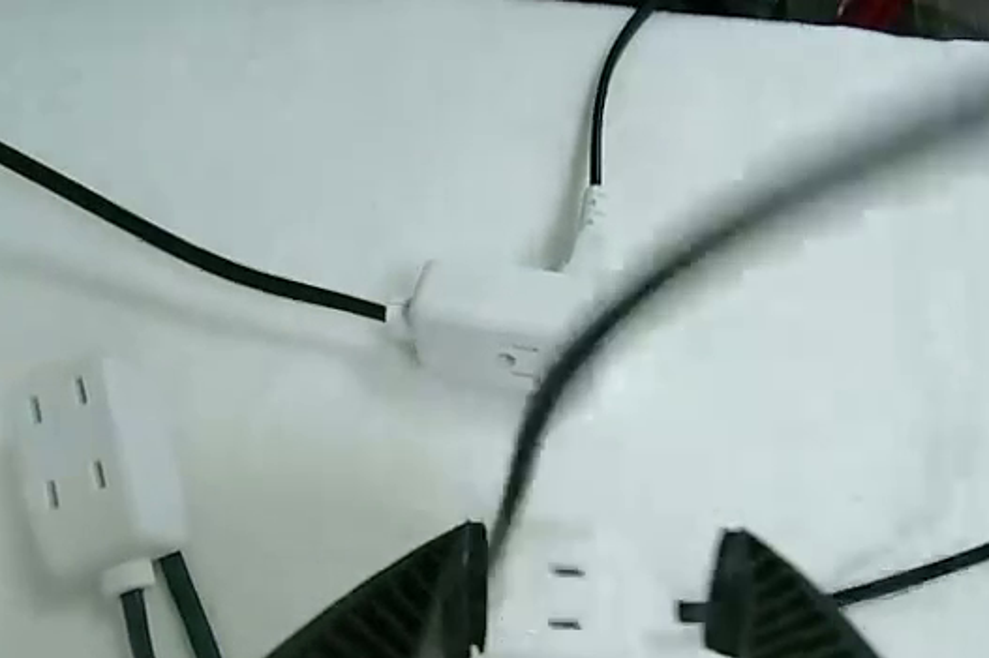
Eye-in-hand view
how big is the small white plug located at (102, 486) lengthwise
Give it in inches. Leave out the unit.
2.2
